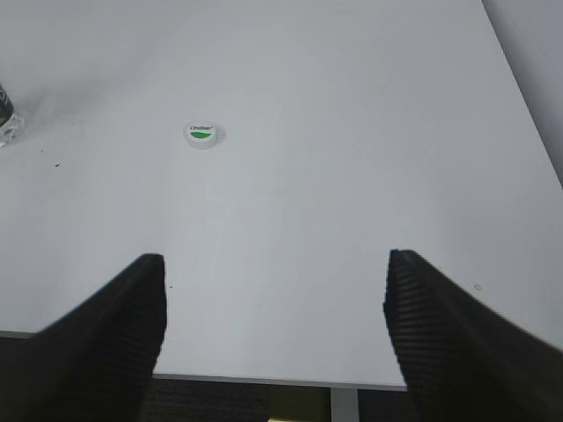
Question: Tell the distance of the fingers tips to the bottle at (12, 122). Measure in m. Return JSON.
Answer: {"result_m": 0.44}

